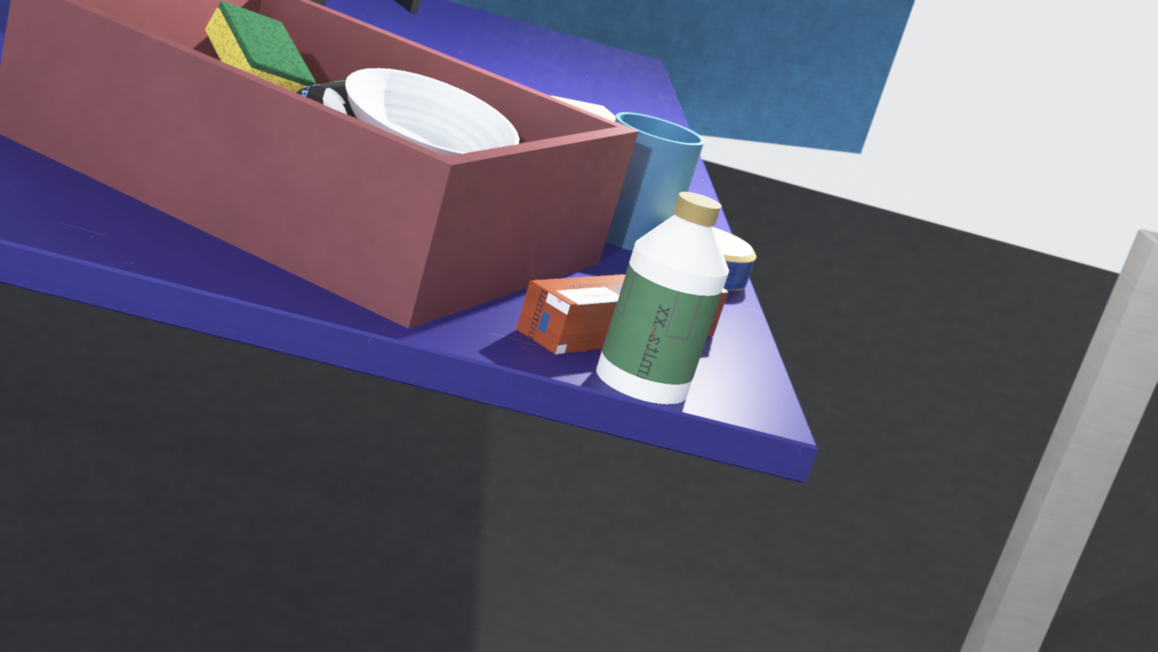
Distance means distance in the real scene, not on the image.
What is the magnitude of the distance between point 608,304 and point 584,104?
0.470 meters

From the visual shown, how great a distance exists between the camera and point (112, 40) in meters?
1.158

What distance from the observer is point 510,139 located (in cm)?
124.3

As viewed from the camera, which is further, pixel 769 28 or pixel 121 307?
pixel 769 28

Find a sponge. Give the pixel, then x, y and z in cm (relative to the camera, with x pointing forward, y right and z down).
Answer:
(257, 46), at (123.5, -25.1, -21.8)

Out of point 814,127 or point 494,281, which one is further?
point 814,127

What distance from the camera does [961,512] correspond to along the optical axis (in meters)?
3.396

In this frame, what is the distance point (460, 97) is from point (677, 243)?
12.01 inches

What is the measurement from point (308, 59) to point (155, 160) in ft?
0.989

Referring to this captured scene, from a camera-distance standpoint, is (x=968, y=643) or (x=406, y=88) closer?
(x=406, y=88)

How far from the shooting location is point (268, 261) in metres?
1.130

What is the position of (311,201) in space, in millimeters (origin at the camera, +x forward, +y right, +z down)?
(1104, -187, -87)

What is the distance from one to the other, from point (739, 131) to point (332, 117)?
5.439 m

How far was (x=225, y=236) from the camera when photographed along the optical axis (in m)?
1.144

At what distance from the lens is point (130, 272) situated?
104.1cm

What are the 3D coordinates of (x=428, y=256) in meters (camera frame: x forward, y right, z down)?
(1.071, -0.102, -0.047)

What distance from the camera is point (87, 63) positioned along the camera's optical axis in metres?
1.172

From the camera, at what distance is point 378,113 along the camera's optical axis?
4.092 feet
